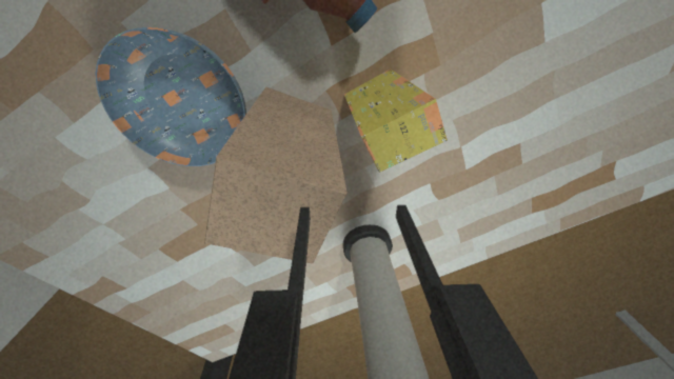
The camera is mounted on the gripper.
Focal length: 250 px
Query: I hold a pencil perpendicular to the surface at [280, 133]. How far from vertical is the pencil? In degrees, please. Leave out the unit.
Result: 90
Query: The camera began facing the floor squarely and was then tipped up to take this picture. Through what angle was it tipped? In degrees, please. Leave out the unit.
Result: 34
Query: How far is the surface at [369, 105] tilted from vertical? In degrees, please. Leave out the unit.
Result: 0
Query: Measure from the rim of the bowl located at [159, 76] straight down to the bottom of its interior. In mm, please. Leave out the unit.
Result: 36
